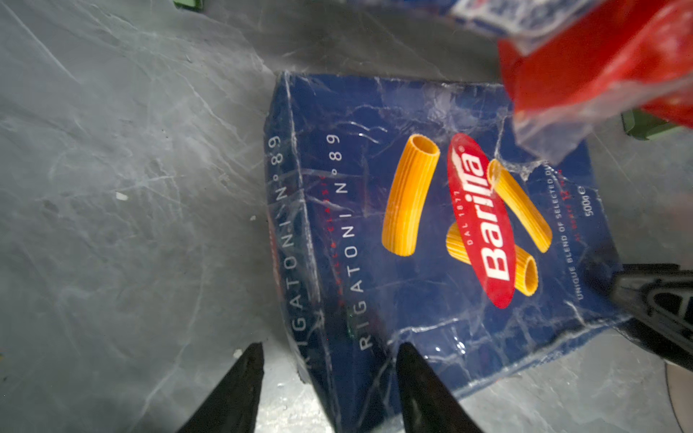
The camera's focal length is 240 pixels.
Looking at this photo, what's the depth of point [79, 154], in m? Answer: I'd say 0.131 meters.
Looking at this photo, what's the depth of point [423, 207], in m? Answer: I'd say 0.120 meters.
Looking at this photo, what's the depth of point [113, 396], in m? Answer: I'd say 0.119 meters.
